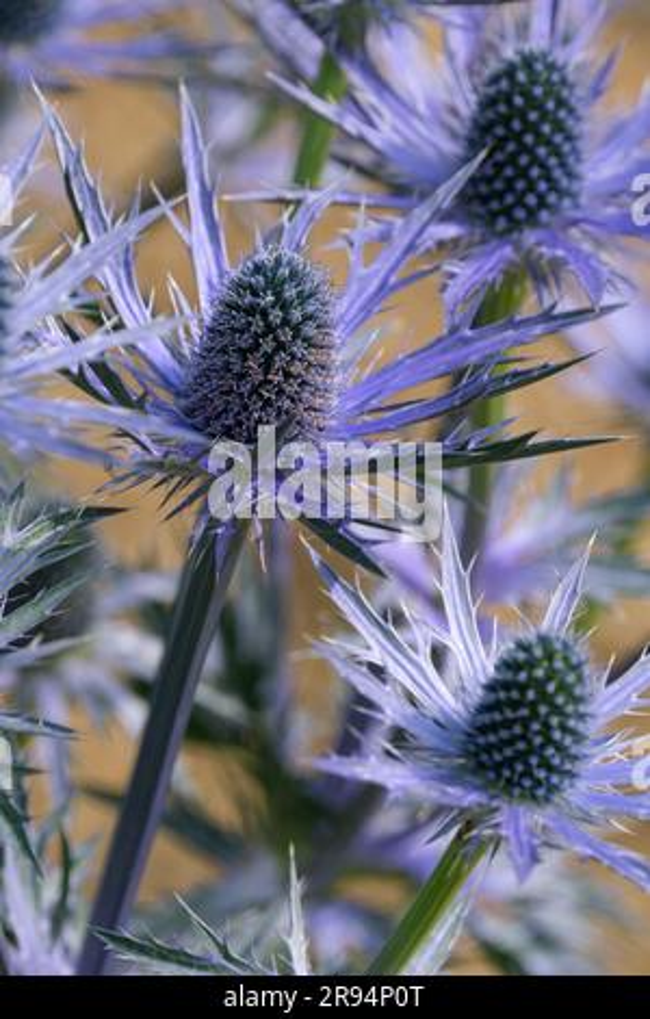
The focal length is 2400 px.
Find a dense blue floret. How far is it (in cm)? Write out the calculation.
Pixel: (265, 352)
Edge pixels: (237, 441), (297, 254)
Size in pixels = sqrt((297 - 237)^2 + (441 - 254)^2) = 196 px
Physical size ≈ 2.7 cm
Distance = focal length * physical size / size in pixels = 2400 * 2.7 / 196 = 33.1 cm
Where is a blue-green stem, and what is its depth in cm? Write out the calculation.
Pixel: (161, 736)
Edge pixels: (92, 974), (235, 523)
Size in pixels = sqrt((235 - 92)^2 + (974 - 523)^2) = 473 px
Physical size ≈ 6.5 cm
Distance = focal length * physical size / size in pixels = 2400 * 6.5 / 473 = 33.0 cm
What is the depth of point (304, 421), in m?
0.33
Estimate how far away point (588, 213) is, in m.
0.39
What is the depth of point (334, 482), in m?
0.32
